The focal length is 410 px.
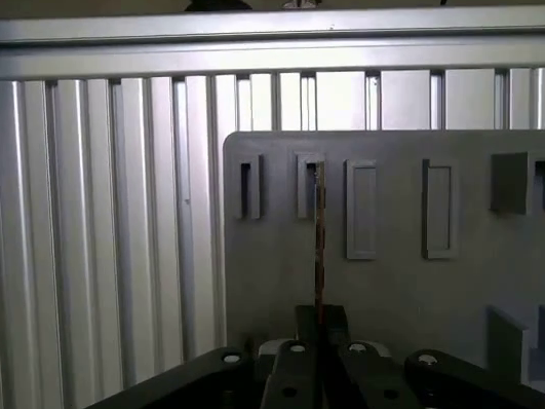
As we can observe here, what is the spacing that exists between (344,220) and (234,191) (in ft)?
0.219

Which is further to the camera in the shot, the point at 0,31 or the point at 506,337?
the point at 0,31

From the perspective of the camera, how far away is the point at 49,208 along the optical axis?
258mm

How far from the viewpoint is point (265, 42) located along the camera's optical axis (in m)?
0.248

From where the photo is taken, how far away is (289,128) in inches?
9.73

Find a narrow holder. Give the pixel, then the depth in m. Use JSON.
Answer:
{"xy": [306, 193], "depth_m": 0.234}

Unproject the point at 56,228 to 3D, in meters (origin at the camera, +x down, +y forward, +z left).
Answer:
(0.015, 0.261, 0.137)

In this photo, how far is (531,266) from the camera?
0.784ft

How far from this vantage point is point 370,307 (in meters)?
0.246

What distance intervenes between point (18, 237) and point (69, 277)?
0.041m

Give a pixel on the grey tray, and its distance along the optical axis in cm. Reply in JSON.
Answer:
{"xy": [470, 296], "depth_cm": 24.2}

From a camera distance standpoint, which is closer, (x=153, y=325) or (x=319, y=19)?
(x=319, y=19)

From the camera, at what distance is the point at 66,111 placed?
0.253m

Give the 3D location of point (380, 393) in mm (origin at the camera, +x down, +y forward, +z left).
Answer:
(43, 93, -25)

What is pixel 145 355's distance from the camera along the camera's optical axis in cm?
26.3

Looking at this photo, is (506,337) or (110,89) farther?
(110,89)

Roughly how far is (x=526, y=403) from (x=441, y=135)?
173mm

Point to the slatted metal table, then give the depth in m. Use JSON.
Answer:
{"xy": [81, 255], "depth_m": 0.260}

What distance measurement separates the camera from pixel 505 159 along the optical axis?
218mm

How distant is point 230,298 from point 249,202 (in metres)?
0.062
